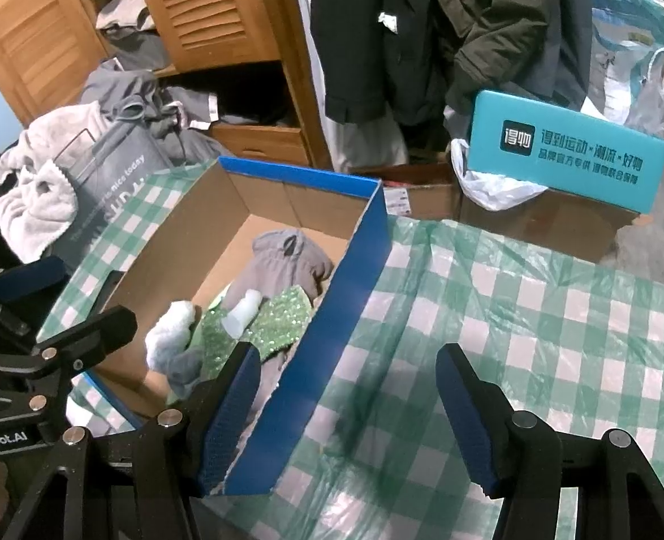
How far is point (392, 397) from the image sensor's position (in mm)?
307

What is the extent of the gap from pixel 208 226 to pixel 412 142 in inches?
25.61

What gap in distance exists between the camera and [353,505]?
258mm

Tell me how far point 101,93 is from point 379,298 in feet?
3.004

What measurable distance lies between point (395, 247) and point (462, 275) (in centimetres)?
8.9

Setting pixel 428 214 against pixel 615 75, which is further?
pixel 428 214

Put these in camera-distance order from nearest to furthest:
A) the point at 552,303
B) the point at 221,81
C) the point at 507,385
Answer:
the point at 507,385 → the point at 552,303 → the point at 221,81

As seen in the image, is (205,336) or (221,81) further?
(221,81)

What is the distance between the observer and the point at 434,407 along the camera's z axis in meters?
0.301

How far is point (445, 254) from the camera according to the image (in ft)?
1.232

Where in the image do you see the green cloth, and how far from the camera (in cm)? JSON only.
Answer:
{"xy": [267, 321], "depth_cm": 30.3}

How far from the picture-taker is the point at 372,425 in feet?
0.967

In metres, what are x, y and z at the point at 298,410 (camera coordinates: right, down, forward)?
(-0.030, 0.121, 0.284)

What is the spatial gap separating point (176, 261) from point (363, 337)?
243mm

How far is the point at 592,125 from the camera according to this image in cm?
38.0

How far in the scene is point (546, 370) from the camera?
29.8 cm

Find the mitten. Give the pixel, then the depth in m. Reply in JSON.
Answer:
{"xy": [284, 253], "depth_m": 0.367}

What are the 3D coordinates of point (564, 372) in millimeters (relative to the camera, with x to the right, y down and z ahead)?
(239, 108, 291)

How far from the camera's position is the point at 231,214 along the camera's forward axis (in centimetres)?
46.4
